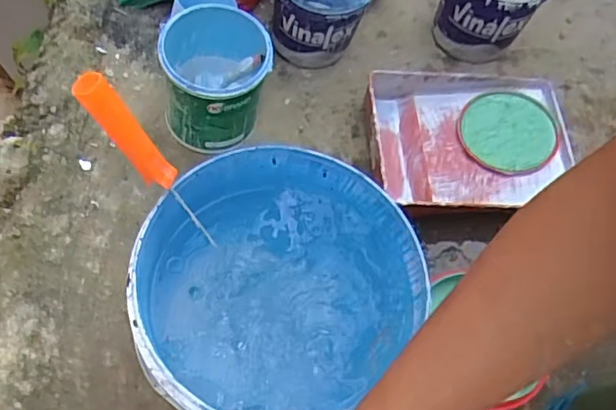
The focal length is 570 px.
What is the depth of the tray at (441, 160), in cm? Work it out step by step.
Opposite edges: (369, 139), (570, 139)
True size ≈ 36.5 cm
Size in pixels = 570 - 369 = 201 px
Distance from the camera = focal length · true size / size in pixels = 570 · 36.5 / 201 = 103.5 cm
